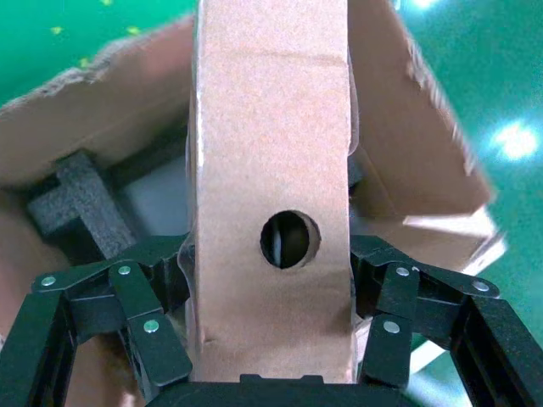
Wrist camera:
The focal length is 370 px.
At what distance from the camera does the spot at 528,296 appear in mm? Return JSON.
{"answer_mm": 622}
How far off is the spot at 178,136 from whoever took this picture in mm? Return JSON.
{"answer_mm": 508}
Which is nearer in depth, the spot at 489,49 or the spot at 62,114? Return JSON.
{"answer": "spot at 62,114"}
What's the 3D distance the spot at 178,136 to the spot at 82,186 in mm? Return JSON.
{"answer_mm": 162}
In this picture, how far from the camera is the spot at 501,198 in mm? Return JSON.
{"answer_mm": 609}
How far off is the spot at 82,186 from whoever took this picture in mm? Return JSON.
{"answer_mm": 385}
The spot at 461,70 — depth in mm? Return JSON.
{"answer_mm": 591}
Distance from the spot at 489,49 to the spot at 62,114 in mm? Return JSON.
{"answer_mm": 616}
